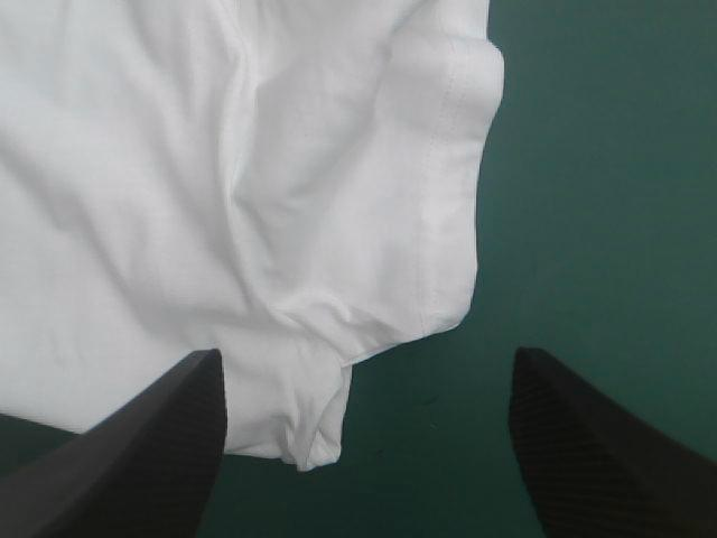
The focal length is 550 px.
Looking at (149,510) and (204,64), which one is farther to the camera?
(204,64)

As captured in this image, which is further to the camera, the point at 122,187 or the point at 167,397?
the point at 122,187

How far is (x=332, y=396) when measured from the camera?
0.760ft

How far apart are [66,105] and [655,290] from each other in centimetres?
25.6

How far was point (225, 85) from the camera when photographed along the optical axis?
0.728ft

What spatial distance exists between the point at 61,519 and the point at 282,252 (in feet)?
0.528

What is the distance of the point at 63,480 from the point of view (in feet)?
0.236

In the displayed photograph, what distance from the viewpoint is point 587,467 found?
86 mm

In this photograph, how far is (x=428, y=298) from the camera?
22.4cm

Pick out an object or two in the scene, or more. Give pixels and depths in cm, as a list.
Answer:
- tucked sleeve [438, 191]: 22.8 cm

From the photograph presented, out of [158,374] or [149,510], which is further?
[158,374]

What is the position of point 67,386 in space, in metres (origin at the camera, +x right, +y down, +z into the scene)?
(-0.119, 0.059, 0.230)

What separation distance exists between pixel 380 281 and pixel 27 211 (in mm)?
150

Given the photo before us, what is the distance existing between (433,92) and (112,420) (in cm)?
16.9

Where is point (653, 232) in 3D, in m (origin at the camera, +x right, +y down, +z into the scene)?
(0.123, -0.004, 0.232)

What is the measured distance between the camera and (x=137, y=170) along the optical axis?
0.757 ft

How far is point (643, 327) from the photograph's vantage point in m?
0.235

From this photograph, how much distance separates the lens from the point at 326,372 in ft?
0.760
